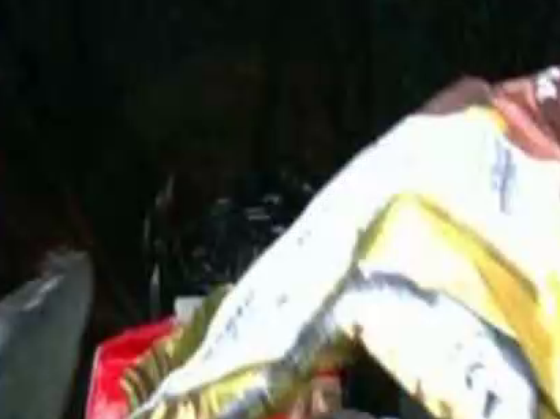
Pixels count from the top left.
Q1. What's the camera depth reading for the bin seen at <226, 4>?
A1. about 10.9 inches

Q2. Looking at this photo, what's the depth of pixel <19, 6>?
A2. about 10.0 inches

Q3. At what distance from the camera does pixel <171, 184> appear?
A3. about 12.3 inches

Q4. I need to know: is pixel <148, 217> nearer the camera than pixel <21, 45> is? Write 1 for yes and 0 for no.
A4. 0

